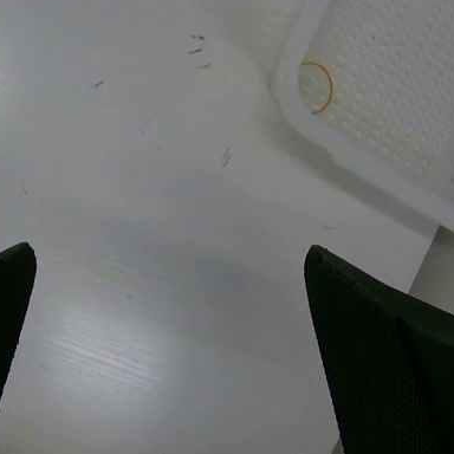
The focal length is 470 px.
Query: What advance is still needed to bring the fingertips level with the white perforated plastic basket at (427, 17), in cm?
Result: 30.4 centimeters.
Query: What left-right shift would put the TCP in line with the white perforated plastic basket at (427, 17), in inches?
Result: Right by 8.6 inches.
